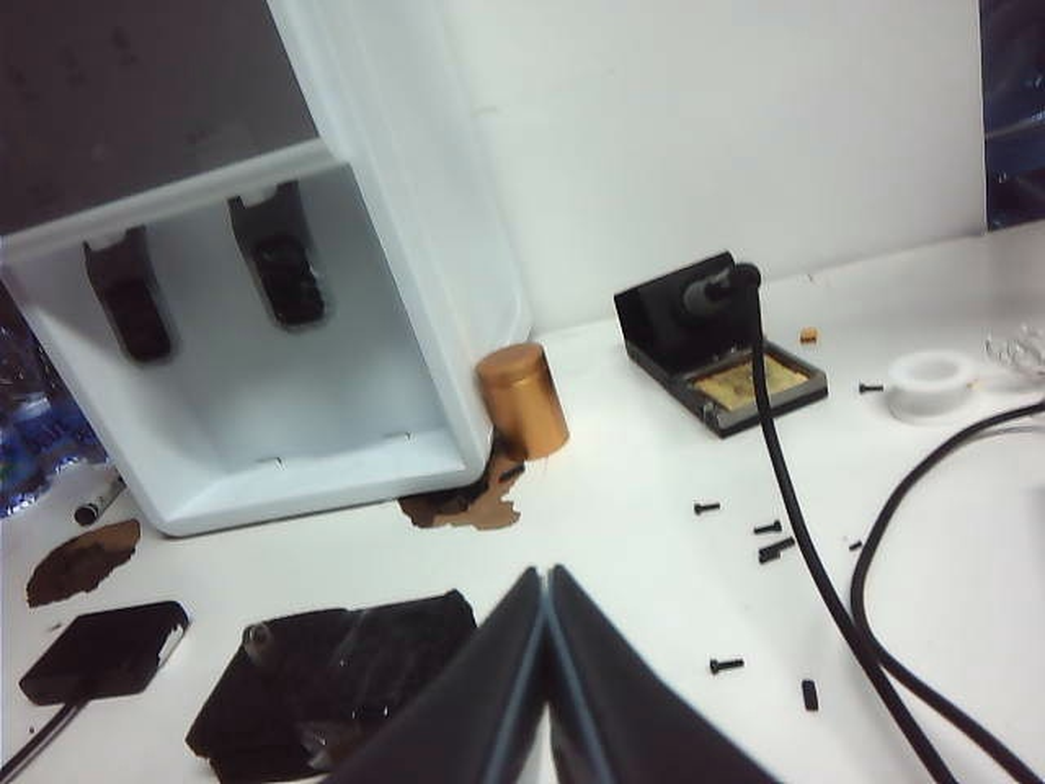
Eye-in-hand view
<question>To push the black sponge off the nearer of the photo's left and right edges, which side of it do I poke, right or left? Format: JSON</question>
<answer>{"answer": "right"}</answer>
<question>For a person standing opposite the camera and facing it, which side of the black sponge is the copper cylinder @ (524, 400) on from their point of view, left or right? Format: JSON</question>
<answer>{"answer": "left"}</answer>
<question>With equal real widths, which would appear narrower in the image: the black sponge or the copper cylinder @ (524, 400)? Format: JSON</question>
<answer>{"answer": "the copper cylinder"}</answer>
